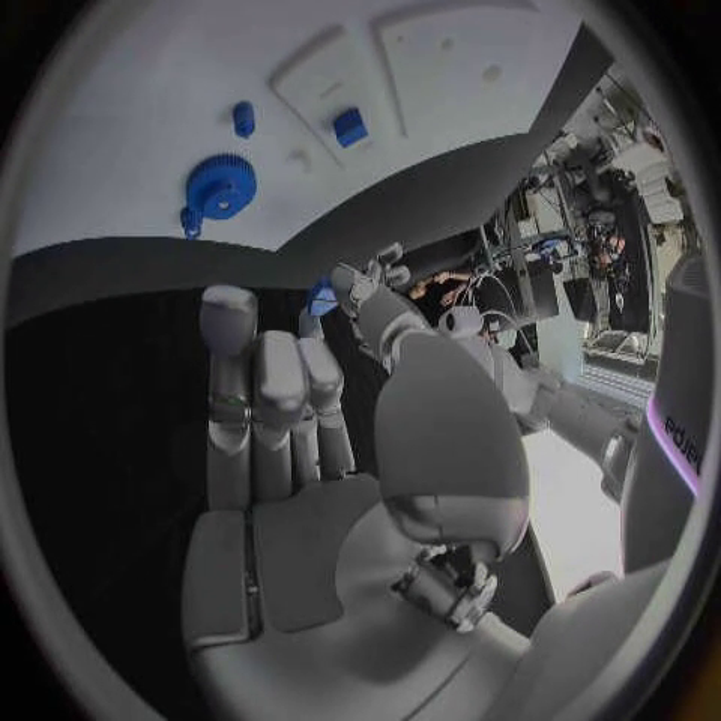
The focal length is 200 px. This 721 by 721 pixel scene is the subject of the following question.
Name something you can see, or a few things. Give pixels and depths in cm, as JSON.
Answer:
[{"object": "gear", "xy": [220, 187], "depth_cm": 11.7}]

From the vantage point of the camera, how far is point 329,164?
0.164 meters

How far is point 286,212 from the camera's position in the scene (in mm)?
219

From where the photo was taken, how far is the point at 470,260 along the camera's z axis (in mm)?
1287

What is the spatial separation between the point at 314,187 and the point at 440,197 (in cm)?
23.5

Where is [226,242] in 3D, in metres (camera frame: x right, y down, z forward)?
(-0.175, -0.127, 0.223)

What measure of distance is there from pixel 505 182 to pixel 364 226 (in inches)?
11.05

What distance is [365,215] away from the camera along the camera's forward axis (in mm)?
308

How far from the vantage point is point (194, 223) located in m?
0.133

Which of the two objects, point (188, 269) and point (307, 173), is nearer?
point (307, 173)

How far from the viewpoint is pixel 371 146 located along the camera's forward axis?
0.498ft

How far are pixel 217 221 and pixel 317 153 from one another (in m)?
0.124

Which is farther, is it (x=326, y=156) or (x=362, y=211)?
(x=362, y=211)

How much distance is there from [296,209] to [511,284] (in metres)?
1.252

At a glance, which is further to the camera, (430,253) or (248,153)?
(430,253)

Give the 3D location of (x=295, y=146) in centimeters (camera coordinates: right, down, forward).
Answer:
(-5.0, -14.2, 12.8)

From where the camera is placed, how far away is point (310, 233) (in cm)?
31.0

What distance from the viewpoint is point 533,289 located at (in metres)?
0.847
